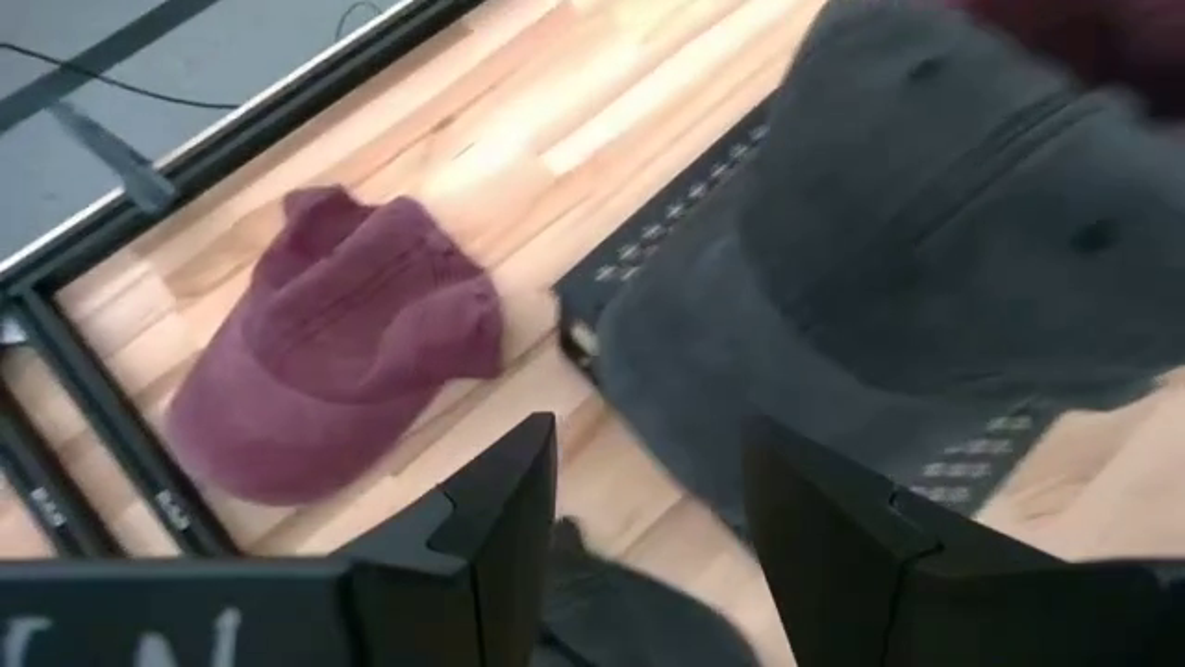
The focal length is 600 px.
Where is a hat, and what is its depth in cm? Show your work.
Pixel: (363, 321)
Endpoints: (270, 502), (430, 218)
Apparent size = √((430 - 270)² + (502 - 218)²) = 326 px
True size ≈ 20.8 cm
Depth = focal length × true size / apparent size = 600 × 20.8 / 326 = 38.3 cm
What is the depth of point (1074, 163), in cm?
16.7
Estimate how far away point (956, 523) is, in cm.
6.6
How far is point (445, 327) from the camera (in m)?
0.38
